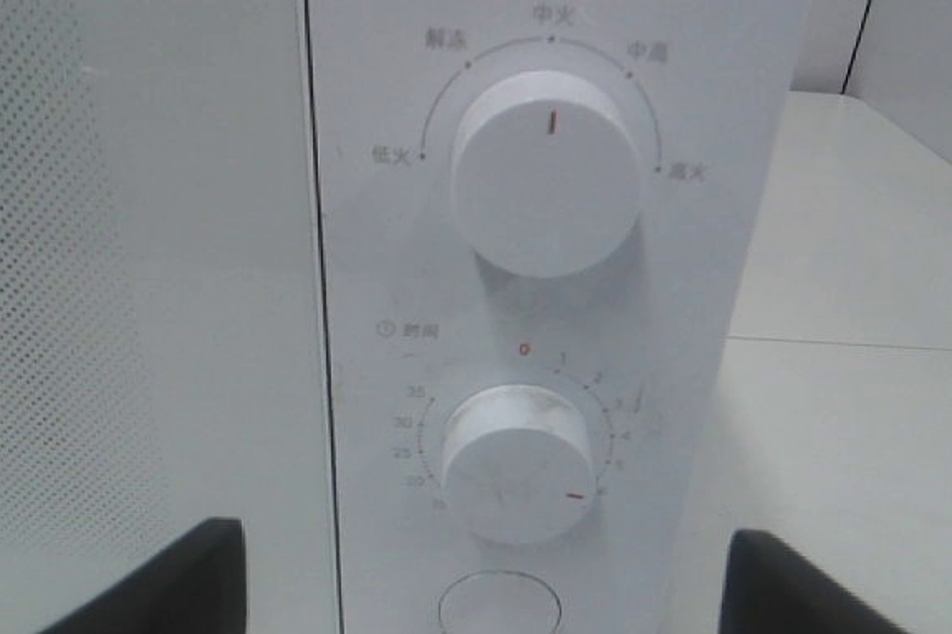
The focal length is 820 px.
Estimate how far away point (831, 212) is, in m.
0.656
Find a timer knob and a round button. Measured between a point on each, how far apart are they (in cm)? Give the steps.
Timer knob: at (519, 464), depth ≈ 19.1 cm
Round button: at (499, 614), depth ≈ 24.1 cm
Offset in the image plane ≈ 5.0 cm
Depth offset = 24.1 − 19.1 = 5.0 cm
Distance = √(offset in the image plane² + depth offset²) = √(5.0² + 5.0²) = 7.1 cm
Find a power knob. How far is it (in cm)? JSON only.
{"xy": [547, 174], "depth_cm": 15.6}
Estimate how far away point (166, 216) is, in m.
0.177
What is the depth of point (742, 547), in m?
0.116
